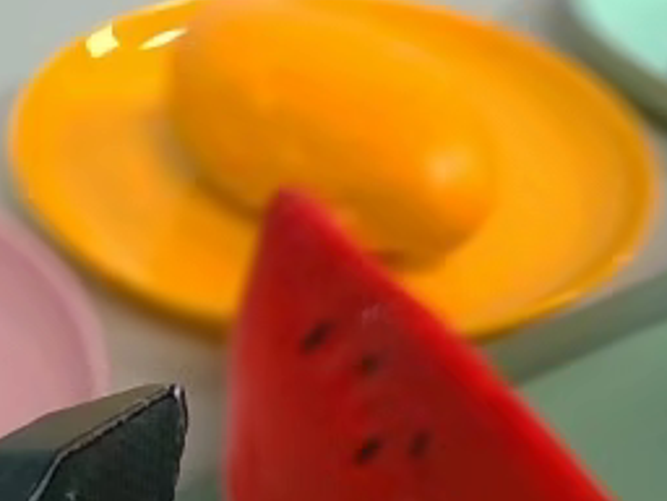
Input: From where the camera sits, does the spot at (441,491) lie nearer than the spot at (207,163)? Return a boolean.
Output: True
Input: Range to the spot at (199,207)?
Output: I'd estimate 29.3 centimeters.
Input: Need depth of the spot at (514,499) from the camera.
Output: About 12.8 centimeters.
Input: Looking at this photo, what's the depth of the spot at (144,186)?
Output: It's roughly 29.7 centimeters from the lens.
